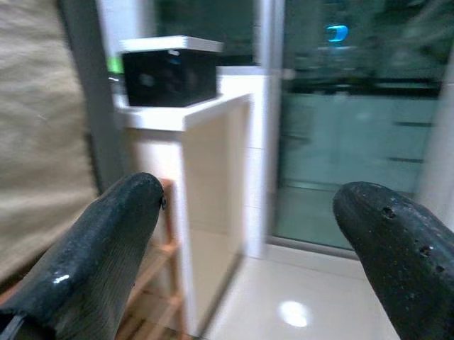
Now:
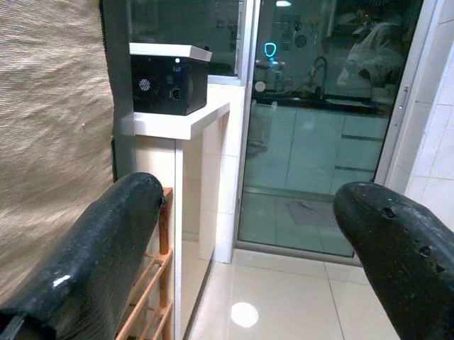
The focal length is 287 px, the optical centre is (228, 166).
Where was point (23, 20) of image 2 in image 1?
out of view
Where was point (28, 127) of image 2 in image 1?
out of view
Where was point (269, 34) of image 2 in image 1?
[307, 17]
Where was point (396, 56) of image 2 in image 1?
out of view
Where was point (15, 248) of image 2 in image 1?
out of view
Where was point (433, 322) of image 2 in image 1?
on the gripper
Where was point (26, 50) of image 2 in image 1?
out of view
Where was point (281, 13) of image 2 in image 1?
out of view
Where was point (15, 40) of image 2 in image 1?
out of view
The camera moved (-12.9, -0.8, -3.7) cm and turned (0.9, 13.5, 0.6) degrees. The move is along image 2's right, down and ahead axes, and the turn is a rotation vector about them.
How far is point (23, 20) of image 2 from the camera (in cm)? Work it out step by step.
In image 1: out of view, so can't triangulate
Depth ≈ 26.6 cm
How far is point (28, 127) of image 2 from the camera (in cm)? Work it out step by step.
In image 1: out of view, so can't triangulate
Depth ≈ 27.9 cm
